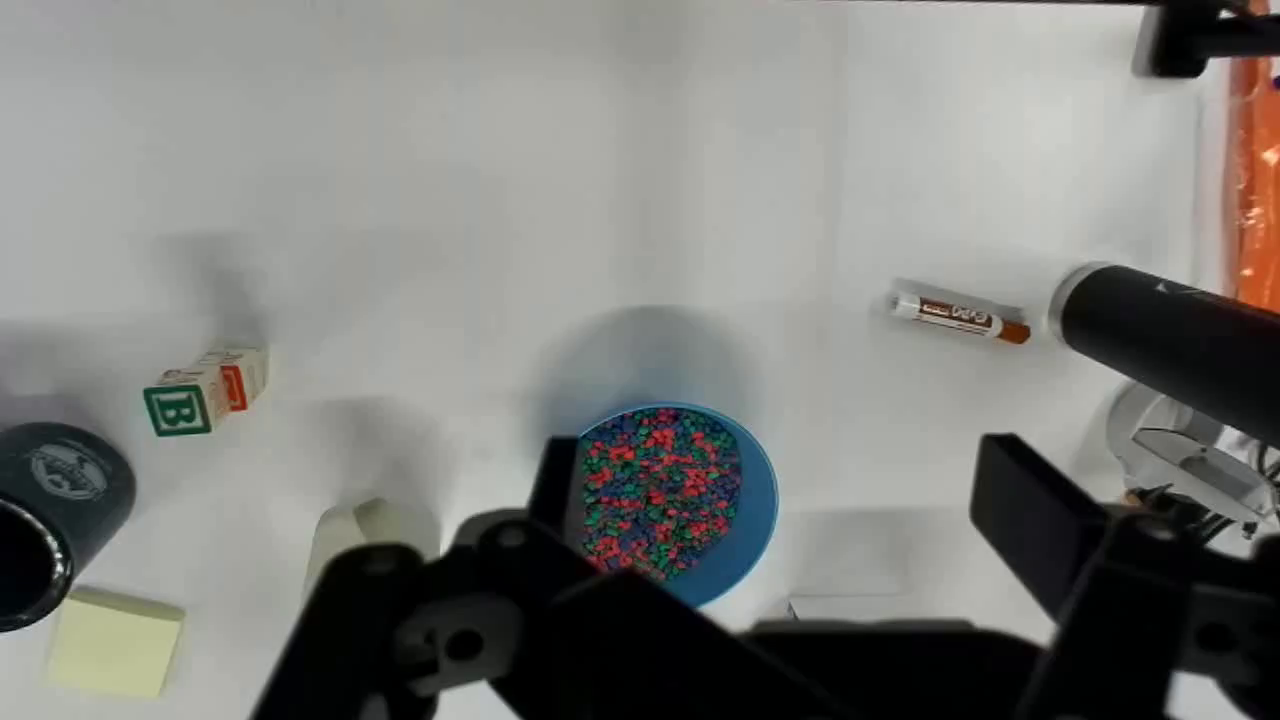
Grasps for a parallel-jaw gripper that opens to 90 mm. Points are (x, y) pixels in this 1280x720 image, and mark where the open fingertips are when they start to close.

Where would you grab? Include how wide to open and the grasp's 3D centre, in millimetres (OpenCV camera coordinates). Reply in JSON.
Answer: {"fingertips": [[153, 355], [247, 421]], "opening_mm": 62, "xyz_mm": [-263, 15, 435]}

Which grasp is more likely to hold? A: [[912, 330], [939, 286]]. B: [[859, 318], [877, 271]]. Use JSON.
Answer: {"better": "A", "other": "misses"}

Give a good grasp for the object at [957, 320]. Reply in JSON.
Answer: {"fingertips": [[947, 336], [966, 291]]}

